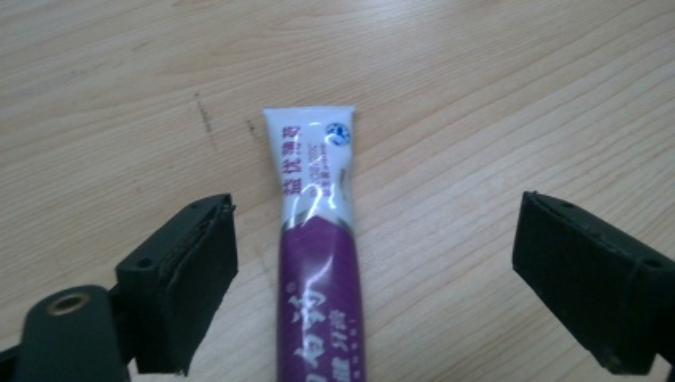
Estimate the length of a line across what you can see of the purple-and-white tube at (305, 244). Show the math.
Real span ≈ 2.9 cm
Endpoints: (278, 246), (353, 243)
Span in the image = sqrt((353 - 278)^2 + (246 - 243)^2) = 75 px
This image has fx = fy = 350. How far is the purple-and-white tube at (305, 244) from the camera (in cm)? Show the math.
Depth = focal length * real span / span in the image = 350 * 2.9 / 75 = 13.5 cm
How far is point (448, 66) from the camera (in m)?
0.20
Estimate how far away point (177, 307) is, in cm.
6.7
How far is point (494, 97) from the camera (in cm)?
18.4
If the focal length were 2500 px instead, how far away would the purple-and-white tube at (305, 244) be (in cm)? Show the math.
Depth = focal length * real span / span in the image = 2500 * 2.9 / 75 = 96.7 cm
